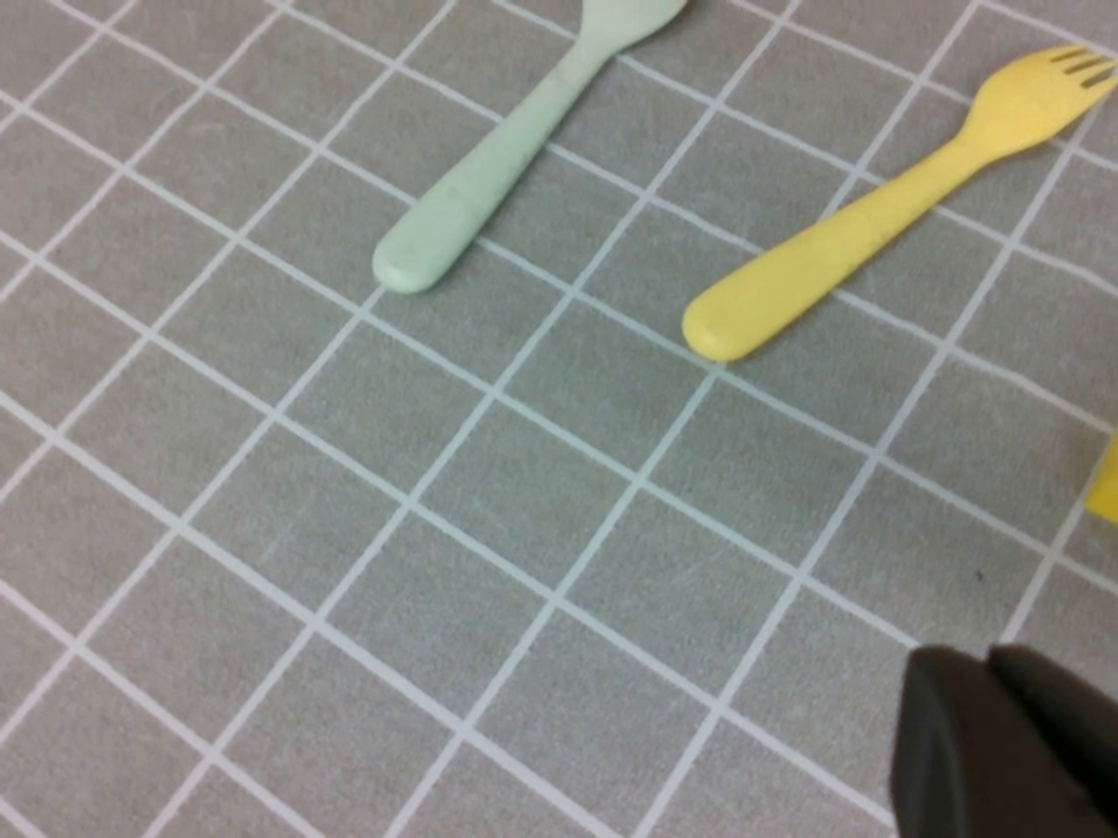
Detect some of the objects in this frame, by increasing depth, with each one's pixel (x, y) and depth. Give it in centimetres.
yellow object: [1103, 496], 25.5 cm
light green spoon: [425, 243], 29.7 cm
yellow object: [1026, 103], 29.9 cm

